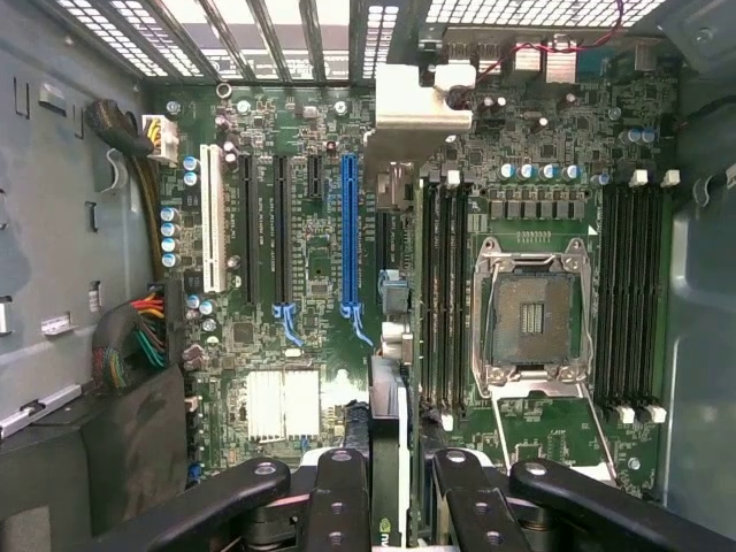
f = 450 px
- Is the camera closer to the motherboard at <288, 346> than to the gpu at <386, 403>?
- nope
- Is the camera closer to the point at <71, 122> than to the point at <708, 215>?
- yep
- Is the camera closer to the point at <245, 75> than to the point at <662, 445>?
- yep
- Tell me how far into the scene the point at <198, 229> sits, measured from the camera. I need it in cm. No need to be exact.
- In this image, the depth of the point at <198, 229> is roughly 28 centimeters.
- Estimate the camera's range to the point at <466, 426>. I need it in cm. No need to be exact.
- The camera depth at the point at <466, 426> is 29 centimeters.
